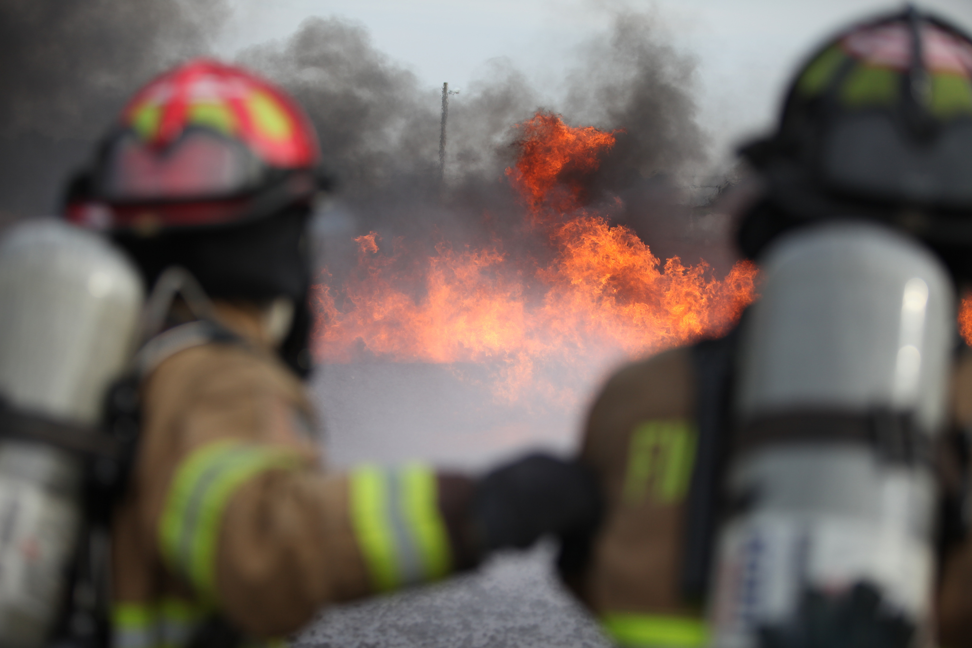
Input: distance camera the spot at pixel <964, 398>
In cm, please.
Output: 132.0
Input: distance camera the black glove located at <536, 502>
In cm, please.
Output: 132.3
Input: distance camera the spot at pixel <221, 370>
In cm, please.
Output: 145.7
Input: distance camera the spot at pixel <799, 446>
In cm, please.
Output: 119.6
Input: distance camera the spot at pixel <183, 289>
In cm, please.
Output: 166.4
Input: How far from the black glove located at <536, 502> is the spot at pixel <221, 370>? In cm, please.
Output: 44.6
